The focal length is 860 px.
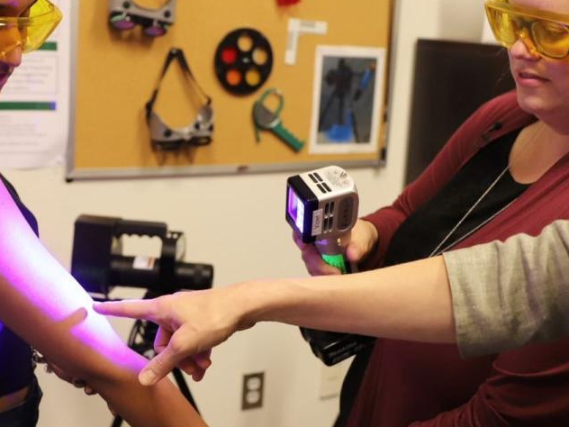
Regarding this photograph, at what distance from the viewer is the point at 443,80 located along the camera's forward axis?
3.00m

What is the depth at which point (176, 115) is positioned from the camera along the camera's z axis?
267cm

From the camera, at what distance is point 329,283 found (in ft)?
4.03

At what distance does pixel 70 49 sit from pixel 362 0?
1038 millimetres

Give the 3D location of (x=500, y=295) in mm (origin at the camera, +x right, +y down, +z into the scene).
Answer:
(273, 104, 1106)

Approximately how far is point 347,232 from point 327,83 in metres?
1.28

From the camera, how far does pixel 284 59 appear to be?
282 cm

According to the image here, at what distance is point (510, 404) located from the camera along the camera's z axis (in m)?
1.29

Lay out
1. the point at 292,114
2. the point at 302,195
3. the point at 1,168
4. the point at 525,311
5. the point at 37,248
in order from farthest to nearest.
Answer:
the point at 292,114, the point at 1,168, the point at 302,195, the point at 37,248, the point at 525,311

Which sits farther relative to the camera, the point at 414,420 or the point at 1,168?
the point at 1,168

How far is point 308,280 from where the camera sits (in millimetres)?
1256

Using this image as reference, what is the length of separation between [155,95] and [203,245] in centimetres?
53

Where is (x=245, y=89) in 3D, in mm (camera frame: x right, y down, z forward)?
(-127, -402, 2757)

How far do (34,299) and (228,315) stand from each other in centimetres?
30

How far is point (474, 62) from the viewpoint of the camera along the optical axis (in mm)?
2898

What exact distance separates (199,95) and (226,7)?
29 centimetres

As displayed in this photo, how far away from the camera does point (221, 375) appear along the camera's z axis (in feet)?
9.76

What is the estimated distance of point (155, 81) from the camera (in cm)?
261

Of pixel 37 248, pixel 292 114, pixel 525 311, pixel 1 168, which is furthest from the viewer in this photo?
pixel 292 114

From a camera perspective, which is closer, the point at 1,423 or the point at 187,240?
the point at 1,423

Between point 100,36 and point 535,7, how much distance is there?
1449mm

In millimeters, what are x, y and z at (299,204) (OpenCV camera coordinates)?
(27, -17, 1603)

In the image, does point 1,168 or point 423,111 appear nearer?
point 1,168
